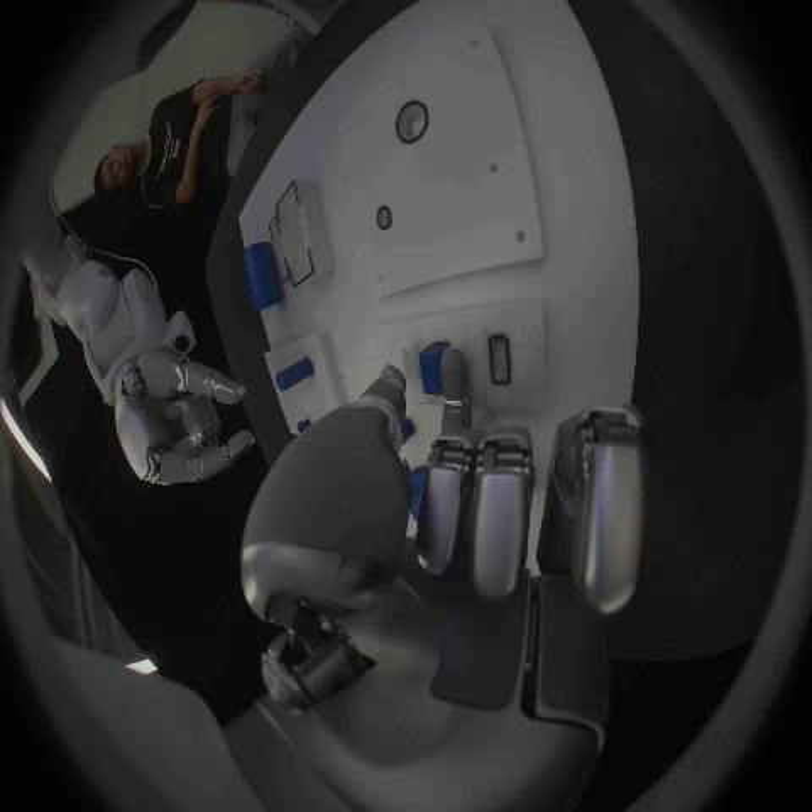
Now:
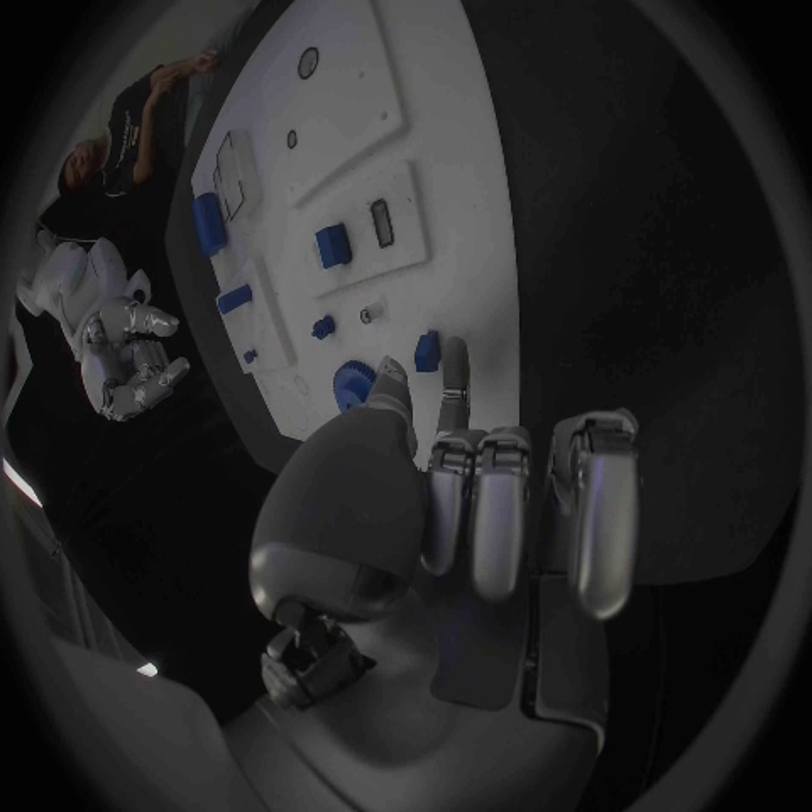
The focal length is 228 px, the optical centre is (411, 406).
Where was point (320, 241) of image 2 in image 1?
[427, 367]
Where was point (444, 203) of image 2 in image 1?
[568, 355]
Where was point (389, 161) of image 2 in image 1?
[514, 288]
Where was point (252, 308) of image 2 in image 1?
[312, 383]
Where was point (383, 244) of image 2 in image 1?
[497, 382]
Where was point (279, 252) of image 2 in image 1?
[353, 338]
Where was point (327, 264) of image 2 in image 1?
[432, 394]
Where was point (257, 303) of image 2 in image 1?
[319, 380]
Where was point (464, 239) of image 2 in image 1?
[581, 394]
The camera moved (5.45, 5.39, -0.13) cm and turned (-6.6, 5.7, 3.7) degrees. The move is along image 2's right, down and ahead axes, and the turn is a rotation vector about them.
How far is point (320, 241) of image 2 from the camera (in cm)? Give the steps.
Match in image 1: (427, 367)
Lens distortion: too large to triangulate
Depth by eye ≈ 12.9 cm
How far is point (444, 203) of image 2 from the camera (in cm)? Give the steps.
Match in image 1: (568, 355)
Lens distortion: too large to triangulate
Depth by eye ≈ 11.2 cm
